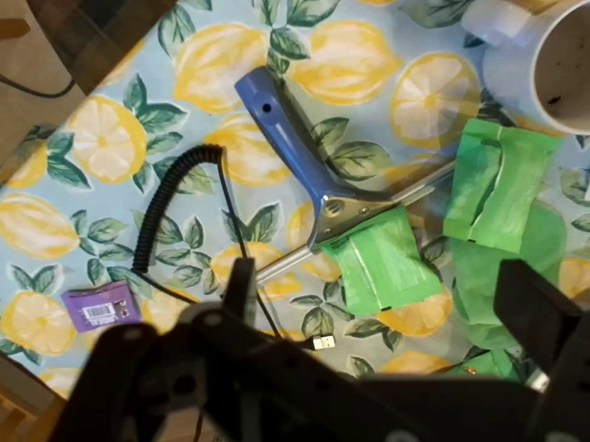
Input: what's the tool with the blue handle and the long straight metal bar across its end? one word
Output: squeegee
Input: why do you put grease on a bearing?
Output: To cut friction and wear between the moving parts.
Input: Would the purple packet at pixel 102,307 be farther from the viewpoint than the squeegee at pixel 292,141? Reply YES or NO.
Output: YES
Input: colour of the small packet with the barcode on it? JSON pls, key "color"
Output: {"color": "purple"}
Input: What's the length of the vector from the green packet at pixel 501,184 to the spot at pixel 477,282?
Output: 88 millimetres
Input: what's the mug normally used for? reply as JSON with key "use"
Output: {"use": "holding drinks"}
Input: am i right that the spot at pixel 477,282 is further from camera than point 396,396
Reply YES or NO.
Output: YES
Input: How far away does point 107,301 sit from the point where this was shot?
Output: 464 millimetres
